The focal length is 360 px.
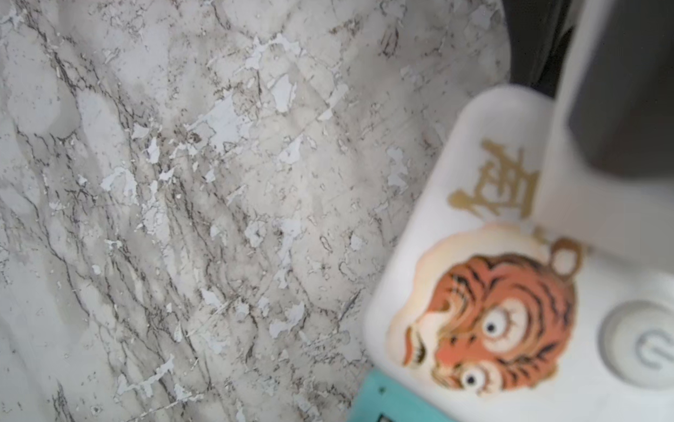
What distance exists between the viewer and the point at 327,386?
0.17m

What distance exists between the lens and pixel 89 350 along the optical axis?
229mm

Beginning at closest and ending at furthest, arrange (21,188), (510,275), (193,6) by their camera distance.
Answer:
(510,275)
(193,6)
(21,188)

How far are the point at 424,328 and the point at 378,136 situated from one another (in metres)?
0.11

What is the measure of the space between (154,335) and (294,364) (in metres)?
0.09

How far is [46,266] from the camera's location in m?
0.25

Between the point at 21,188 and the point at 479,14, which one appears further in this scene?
the point at 21,188

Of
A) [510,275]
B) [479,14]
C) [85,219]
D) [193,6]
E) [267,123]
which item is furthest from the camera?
[85,219]

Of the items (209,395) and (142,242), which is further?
(142,242)

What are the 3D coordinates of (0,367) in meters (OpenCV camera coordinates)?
(-0.212, 0.095, 0.259)

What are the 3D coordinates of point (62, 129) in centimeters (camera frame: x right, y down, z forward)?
(-16.0, -4.4, 24.6)

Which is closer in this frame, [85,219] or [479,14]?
[479,14]

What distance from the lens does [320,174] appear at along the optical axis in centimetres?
17.7

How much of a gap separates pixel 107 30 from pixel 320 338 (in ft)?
0.67

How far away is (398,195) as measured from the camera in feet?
0.53

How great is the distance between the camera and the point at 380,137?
16.6cm

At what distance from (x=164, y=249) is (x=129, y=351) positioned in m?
0.06

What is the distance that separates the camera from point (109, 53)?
0.23m

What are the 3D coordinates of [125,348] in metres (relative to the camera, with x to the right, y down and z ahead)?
(-0.117, 0.074, 0.219)

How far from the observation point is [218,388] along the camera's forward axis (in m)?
0.19

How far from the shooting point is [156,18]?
221 millimetres

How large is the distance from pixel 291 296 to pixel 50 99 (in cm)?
19.3

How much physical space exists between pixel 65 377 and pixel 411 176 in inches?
9.24
